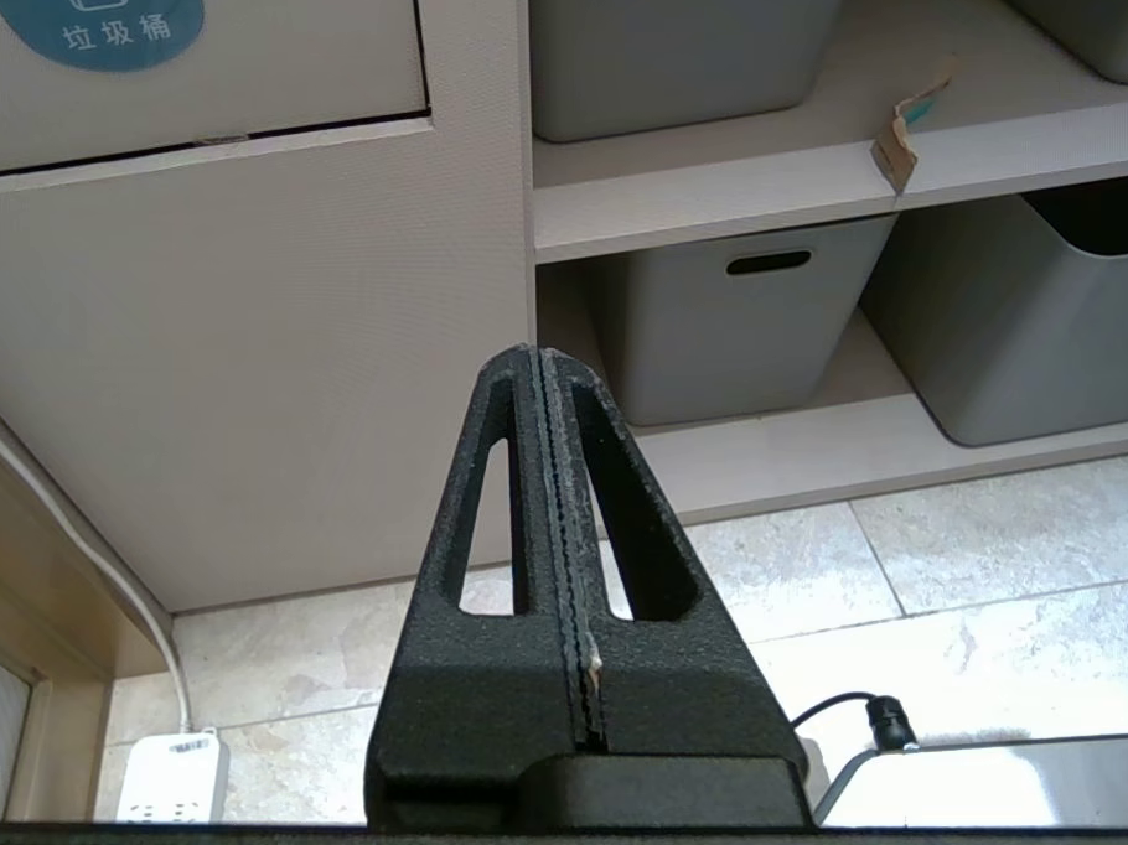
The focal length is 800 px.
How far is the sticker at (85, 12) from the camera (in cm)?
38.0
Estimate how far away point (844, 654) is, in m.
0.816
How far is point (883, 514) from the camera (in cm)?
91.0
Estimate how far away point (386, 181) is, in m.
0.489
